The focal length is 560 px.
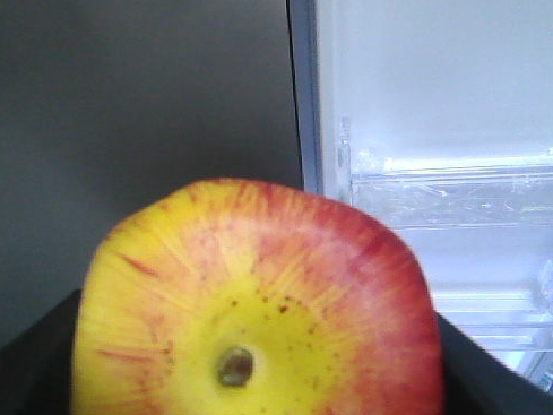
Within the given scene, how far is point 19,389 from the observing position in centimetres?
7.6

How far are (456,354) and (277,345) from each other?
29mm

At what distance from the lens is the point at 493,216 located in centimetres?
54.2

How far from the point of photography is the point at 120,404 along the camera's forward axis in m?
0.085

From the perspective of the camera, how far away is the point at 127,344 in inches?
3.41

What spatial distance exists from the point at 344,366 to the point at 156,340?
0.029 meters

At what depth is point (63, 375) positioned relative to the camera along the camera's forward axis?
87mm

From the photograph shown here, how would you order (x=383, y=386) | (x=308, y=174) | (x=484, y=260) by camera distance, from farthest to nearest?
(x=484, y=260) → (x=308, y=174) → (x=383, y=386)

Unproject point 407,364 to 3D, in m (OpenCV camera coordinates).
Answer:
(0.020, 0.024, 0.088)

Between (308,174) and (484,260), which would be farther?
(484,260)

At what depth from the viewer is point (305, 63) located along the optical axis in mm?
498

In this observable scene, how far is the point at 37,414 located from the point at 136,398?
0.046 ft

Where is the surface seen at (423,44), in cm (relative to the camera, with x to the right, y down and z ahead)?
(12.5, -13.9, 48.1)

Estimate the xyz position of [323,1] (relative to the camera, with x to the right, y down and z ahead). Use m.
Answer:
(0.036, -0.156, 0.423)

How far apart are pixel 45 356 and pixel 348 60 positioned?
42.6cm

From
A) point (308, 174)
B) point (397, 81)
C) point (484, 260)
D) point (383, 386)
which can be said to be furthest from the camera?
point (484, 260)

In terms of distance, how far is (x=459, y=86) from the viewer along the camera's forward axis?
1.699 ft

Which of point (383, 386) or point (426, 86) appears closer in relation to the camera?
point (383, 386)

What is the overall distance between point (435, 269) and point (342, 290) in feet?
2.242

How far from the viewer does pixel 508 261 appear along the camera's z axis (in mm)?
732

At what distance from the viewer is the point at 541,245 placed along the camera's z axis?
0.706 meters

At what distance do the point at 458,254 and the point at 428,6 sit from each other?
36.2cm
